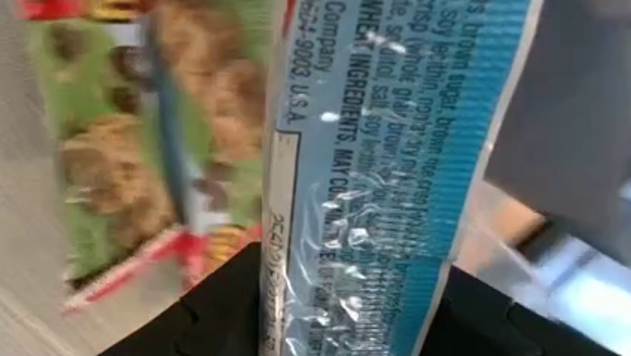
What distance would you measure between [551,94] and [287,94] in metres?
0.221

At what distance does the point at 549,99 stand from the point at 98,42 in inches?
8.16

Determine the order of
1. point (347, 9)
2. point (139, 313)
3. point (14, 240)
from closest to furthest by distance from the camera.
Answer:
1. point (347, 9)
2. point (14, 240)
3. point (139, 313)

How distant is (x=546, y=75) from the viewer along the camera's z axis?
23.8 cm

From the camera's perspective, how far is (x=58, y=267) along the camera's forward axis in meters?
0.151

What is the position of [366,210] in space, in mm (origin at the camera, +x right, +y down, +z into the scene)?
(6, 4, 62)

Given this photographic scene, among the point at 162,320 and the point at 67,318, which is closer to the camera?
the point at 162,320

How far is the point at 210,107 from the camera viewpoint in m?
0.126

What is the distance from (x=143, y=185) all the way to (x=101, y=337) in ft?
0.235

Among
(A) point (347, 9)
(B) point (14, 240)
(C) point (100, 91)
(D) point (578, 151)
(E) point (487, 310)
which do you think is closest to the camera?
(A) point (347, 9)

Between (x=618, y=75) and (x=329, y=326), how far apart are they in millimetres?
236

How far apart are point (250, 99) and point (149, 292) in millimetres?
89

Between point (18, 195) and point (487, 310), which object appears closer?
point (487, 310)

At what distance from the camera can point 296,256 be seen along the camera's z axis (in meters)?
0.064

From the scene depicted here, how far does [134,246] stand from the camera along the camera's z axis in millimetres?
145

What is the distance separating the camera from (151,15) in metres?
0.116

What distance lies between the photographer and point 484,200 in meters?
0.260

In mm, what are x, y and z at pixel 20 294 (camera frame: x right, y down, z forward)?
(-96, 38, 147)

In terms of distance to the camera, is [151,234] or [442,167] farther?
[151,234]

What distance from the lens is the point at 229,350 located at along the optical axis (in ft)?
0.212

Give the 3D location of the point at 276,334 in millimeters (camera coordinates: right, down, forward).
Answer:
(-6, 23, 70)

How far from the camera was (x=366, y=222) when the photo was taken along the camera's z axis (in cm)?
6.3

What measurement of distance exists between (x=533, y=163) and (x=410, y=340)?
0.164 meters
